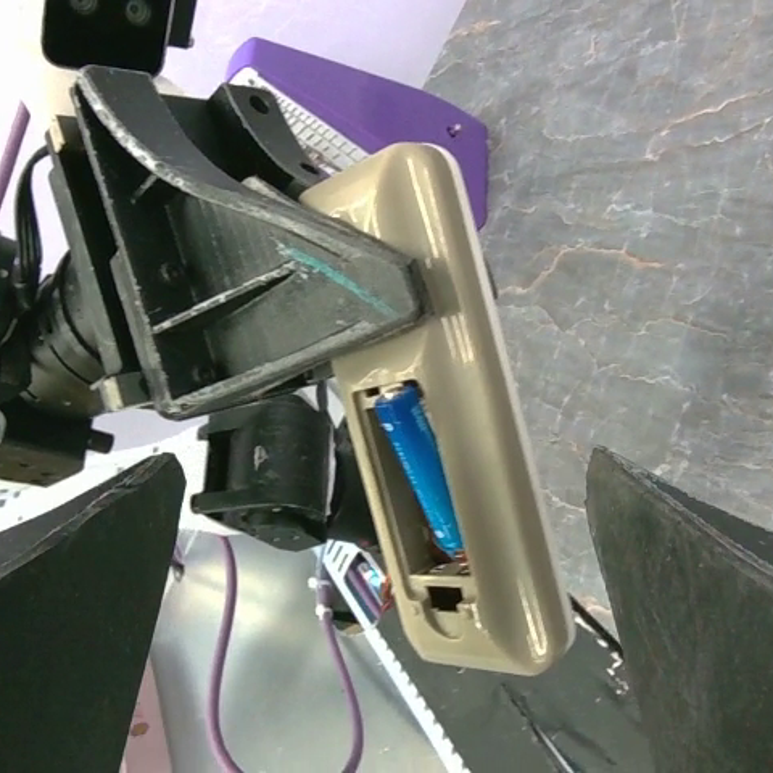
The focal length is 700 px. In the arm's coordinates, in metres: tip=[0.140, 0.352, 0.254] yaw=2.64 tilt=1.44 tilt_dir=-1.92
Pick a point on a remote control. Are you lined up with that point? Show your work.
Remote control: pixel (466, 371)
Where the gripper would land, going straight down: (463, 493)
Gap right in the picture ≈ 0.013 m
Gap up in the picture ≈ 0.024 m
Picture right, in the arm's axes = (cos(yaw), sin(yaw)) = (cos(2.64), sin(2.64)) = (-0.877, 0.481)
Picture up, in the arm's axes = (-sin(yaw), cos(yaw)) = (-0.481, -0.877)
Move = gap right · picture right + gap up · picture up = 0.013 · (-0.877, 0.481) + 0.024 · (-0.481, -0.877) = (-0.023, -0.015) m
New position = tip + move = (0.140, 0.352) + (-0.023, -0.015) = (0.117, 0.337) m
Length of the move = √((-0.023)² + (-0.015)²) = 0.027 m
Lined up (within 0.02 m)? 0.027 ≥ 0.02, so no
